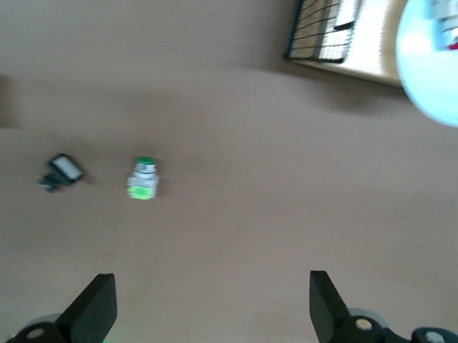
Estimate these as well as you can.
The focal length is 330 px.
Query: Shift the hand to face the pale blue plate at [455, 85]: how much over and up or down?
[A] left 10 inches, down 5 inches [B] right 10 inches, down 5 inches [C] left 10 inches, up 5 inches [D] right 10 inches, up 5 inches
Result: [D] right 10 inches, up 5 inches
Query: How far ahead, along the approach direction, is the pale blue plate at [455, 85] from the gripper fingers?
[A] 8 inches [B] 17 inches
Result: [A] 8 inches
